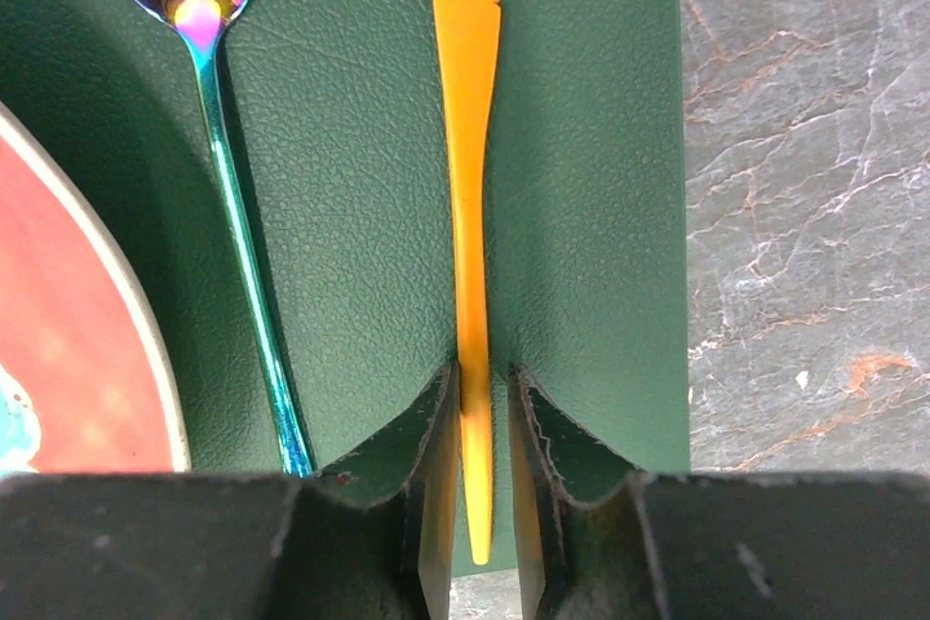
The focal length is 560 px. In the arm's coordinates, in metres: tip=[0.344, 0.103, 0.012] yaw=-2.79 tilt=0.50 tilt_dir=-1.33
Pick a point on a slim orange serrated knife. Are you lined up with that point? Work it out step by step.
Slim orange serrated knife: at (468, 91)
Where the gripper would land: (484, 374)
Error right in the picture ~ -0.003 m
Error up in the picture ~ 0.070 m
Picture right, in the arm's axes = (cos(yaw), sin(yaw)) = (cos(-2.79), sin(-2.79)) = (-0.939, -0.344)
Picture up, in the arm's axes = (-sin(yaw), cos(yaw)) = (0.344, -0.939)
Move = error right * picture right + error up * picture up = -0.003 * (-0.939, -0.344) + 0.070 * (0.344, -0.939) = (0.027, -0.065) m
New position = tip + move = (0.344, 0.103) + (0.027, -0.065) = (0.371, 0.038) m
Distance to move = sqrt(0.027**2 + (-0.065)**2) = 0.070 m
Lined up (within 0.02 m)? 0.070 >= 0.02, so no
